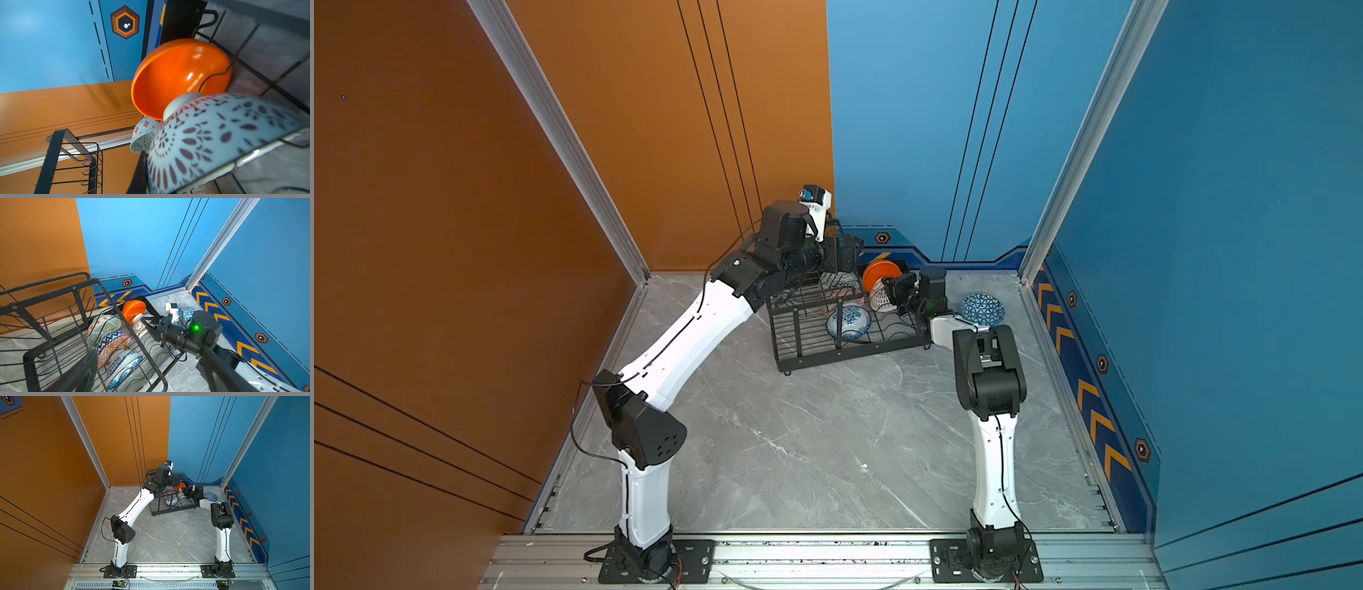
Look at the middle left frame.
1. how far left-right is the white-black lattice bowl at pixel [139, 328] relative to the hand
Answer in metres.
0.038 m to the left
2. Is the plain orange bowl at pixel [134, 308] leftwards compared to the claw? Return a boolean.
true
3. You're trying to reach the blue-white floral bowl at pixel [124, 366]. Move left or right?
left
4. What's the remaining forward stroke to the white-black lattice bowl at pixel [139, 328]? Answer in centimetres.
22.8 cm
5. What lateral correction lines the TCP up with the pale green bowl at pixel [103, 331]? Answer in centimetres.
14.5 cm to the left
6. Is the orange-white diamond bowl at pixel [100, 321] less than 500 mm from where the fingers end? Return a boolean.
true
